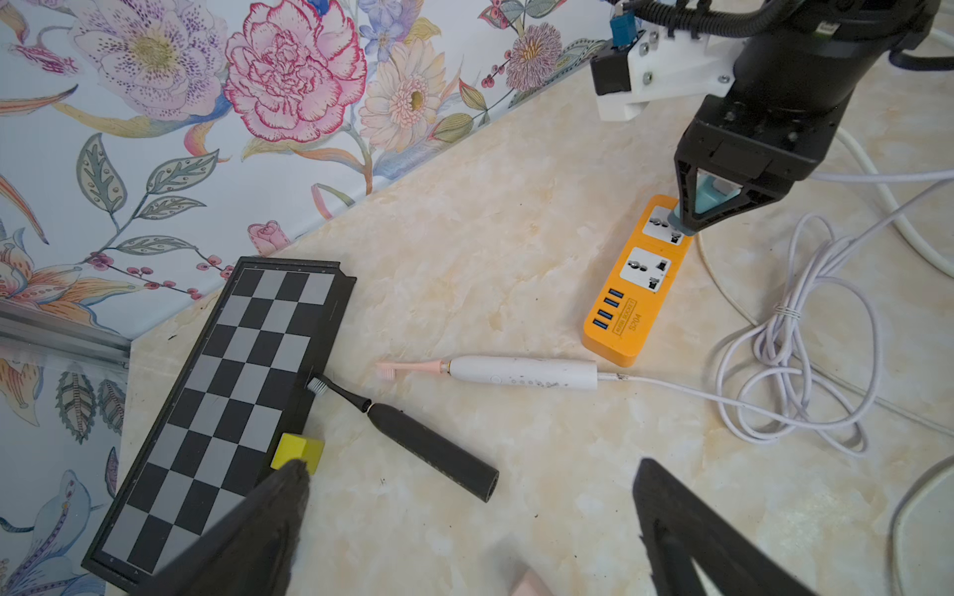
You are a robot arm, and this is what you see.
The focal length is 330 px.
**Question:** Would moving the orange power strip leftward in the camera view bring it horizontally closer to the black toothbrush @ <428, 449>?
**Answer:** yes

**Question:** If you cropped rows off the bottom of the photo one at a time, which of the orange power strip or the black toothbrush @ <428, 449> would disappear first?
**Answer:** the black toothbrush

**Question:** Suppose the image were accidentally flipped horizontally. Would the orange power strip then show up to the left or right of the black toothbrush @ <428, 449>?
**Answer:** left

